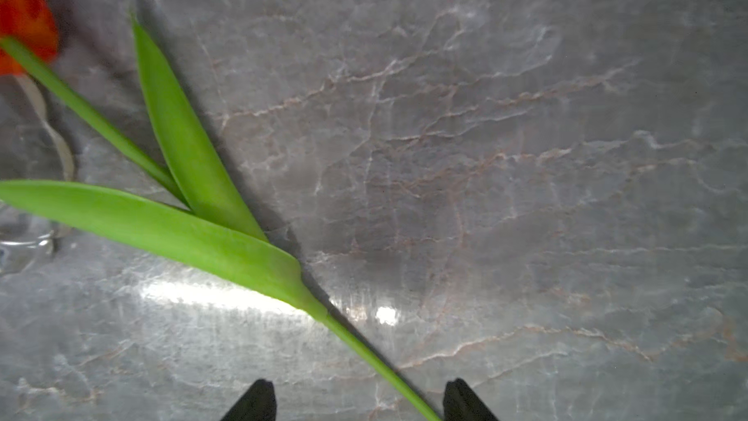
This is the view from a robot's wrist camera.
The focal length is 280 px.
Question: Were the leafy plant moved across to the gripper's other side, would it appear right of the gripper in the image?
Answer: yes

Question: Would lifting the leafy plant straight up in the picture leave it on the right side of the image?
Answer: no

